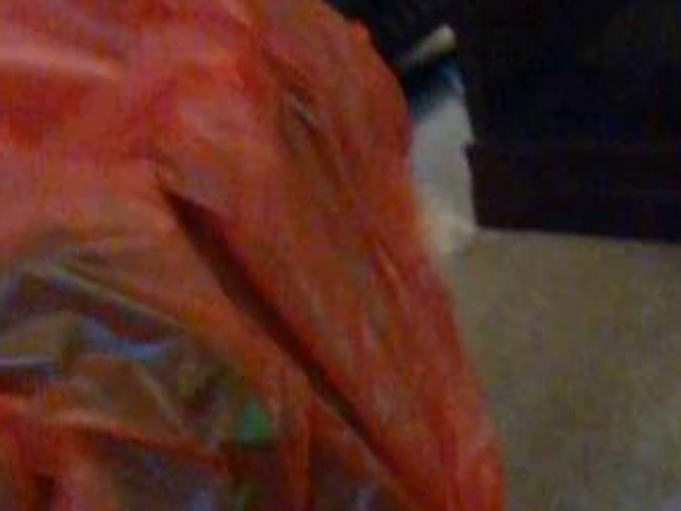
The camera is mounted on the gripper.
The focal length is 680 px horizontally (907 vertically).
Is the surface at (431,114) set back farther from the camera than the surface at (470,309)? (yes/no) yes
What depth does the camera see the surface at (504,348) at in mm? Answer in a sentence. That's 564 millimeters.
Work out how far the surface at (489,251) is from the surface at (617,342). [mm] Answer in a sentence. It's about 219 millimeters.
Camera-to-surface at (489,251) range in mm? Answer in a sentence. I'd estimate 712 millimeters.
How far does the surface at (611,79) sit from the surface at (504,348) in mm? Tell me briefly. Straight line: 214 millimeters.
